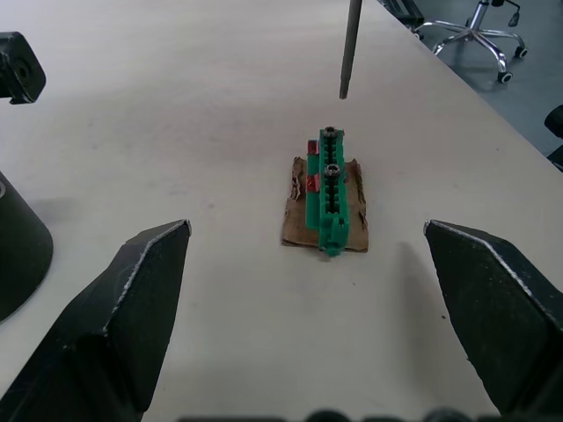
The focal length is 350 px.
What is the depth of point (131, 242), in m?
0.079
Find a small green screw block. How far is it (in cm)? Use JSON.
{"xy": [327, 215], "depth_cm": 10.2}
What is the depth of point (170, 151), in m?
0.145
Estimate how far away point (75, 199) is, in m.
0.127
